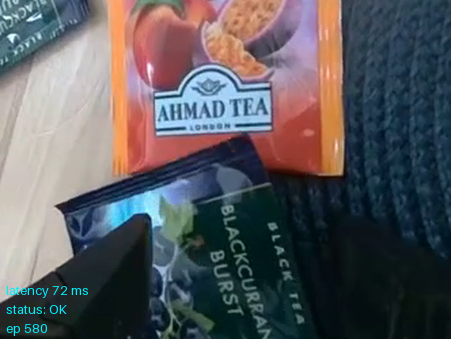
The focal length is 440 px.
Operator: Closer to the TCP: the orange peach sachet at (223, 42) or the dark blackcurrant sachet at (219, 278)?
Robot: the dark blackcurrant sachet
